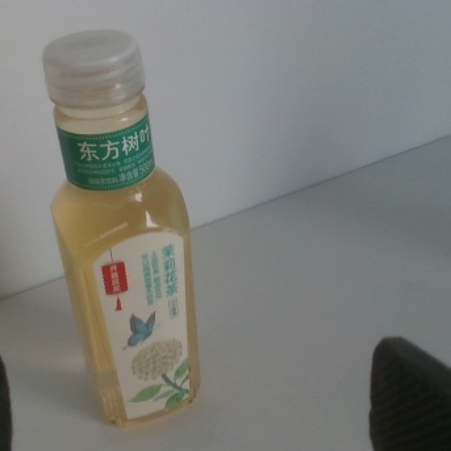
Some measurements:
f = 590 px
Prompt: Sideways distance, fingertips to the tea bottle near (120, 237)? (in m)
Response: left 0.028

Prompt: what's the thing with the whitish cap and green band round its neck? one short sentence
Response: It's a plastic bottle of jasmine tea.

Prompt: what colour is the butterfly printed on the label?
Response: blue

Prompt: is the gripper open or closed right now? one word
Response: open

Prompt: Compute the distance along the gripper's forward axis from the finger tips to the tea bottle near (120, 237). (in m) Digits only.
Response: 0.136

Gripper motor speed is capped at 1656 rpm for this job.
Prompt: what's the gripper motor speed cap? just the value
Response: 1656 rpm

